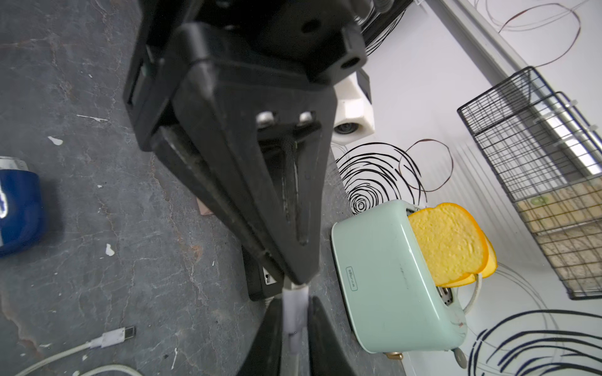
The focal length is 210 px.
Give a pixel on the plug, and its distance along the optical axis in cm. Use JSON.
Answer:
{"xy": [295, 322], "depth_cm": 8.7}

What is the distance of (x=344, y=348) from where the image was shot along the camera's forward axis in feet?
1.190

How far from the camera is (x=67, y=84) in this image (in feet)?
0.782

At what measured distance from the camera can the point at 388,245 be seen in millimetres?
356

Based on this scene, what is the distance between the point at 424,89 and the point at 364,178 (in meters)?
0.259

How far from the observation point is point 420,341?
31.0 centimetres

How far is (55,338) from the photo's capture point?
0.532 feet

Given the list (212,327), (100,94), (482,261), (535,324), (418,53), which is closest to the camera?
(212,327)

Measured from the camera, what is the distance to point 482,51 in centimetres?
45.2

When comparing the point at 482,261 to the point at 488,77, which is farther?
the point at 488,77

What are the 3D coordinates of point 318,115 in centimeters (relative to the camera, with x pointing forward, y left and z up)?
(9.2, -1.0, 2.9)

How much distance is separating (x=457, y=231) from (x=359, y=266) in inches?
6.29

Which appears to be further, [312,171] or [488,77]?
[488,77]

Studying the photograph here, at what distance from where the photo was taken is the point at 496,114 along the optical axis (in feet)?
1.337

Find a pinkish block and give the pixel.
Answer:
(203,208)

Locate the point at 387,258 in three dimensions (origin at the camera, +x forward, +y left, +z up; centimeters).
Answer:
(35.2, -15.4, -11.1)

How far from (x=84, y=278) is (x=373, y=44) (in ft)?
2.646

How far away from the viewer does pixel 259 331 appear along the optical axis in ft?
0.238

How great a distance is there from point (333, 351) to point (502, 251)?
0.524m
